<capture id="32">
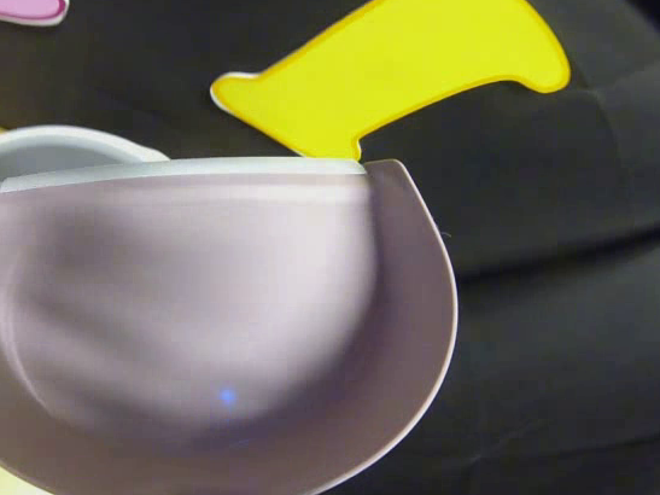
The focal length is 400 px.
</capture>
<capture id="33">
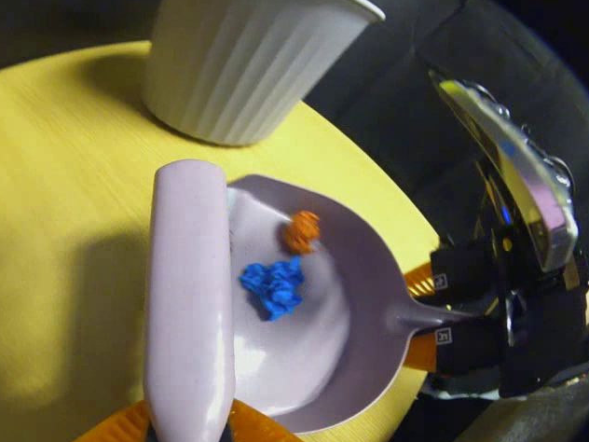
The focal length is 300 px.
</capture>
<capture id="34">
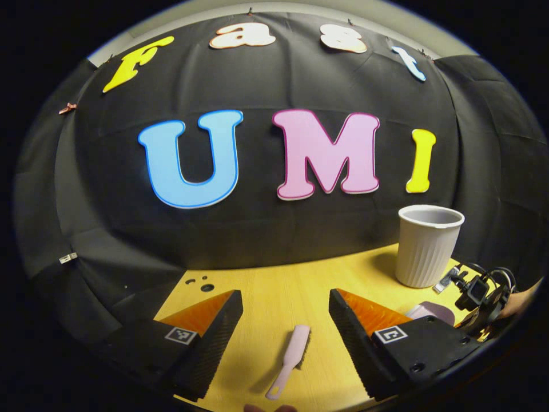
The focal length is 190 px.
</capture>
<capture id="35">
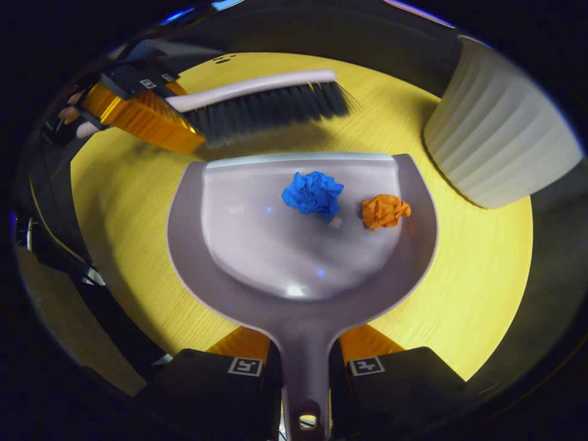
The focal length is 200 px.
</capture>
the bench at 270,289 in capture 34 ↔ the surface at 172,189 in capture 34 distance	46.3 centimetres
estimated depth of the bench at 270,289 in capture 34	54.8 centimetres
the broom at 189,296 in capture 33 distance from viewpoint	10.1 centimetres
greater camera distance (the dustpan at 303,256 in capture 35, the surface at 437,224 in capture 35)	the dustpan at 303,256 in capture 35
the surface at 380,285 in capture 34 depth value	48.1 centimetres
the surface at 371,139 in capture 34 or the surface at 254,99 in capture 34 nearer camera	the surface at 254,99 in capture 34
